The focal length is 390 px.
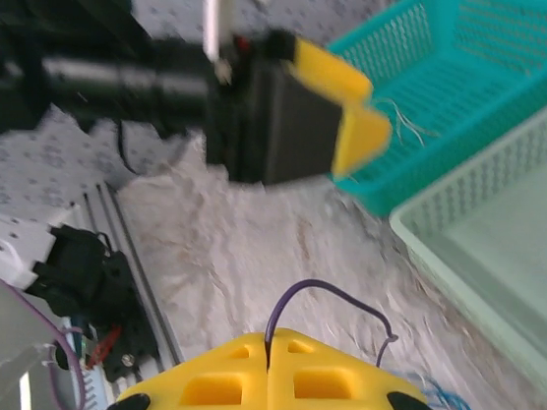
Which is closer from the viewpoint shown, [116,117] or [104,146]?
[116,117]

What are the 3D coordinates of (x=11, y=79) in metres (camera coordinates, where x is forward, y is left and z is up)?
(0.207, 0.146, 0.070)

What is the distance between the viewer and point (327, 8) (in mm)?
789

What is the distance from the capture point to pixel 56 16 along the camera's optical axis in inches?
7.91

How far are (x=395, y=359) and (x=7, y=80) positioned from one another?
1.249ft

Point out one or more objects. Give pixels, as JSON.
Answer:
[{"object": "dark purple cable", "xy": [314, 283]}]

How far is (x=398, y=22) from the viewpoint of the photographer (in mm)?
572

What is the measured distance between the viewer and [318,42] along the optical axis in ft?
2.699

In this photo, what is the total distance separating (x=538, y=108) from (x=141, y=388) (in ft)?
1.715

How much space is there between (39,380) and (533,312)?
58.4 cm

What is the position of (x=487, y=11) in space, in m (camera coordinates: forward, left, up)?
(0.525, -0.291, 0.264)

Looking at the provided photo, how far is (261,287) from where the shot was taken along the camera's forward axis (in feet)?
1.552

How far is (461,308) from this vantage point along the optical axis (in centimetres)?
36.2

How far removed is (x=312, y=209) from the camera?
20.48 inches

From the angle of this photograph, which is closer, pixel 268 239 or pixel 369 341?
pixel 369 341

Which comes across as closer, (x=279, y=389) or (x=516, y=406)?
(x=279, y=389)

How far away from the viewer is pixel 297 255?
484 millimetres

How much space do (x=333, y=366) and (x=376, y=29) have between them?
58.5cm
